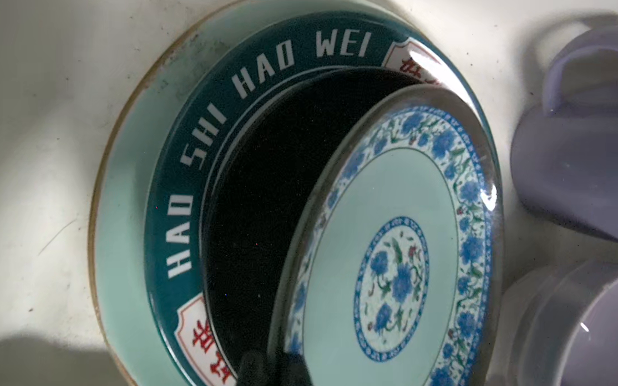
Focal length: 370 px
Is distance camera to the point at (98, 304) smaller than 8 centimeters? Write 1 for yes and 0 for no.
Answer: 0
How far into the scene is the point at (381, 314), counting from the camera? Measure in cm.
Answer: The point at (381, 314) is at a depth of 15.1 centimeters.
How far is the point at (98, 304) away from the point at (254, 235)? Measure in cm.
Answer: The Euclidean distance from the point at (98, 304) to the point at (254, 235) measures 6.6 centimeters.
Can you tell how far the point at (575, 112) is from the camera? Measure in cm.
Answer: The depth of the point at (575, 112) is 21.4 centimeters.
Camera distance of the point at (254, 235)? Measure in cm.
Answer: Looking through the camera, the point at (254, 235) is about 15.1 centimeters away.
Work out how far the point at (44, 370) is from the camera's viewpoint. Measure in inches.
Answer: The point at (44, 370) is at a depth of 6.0 inches.
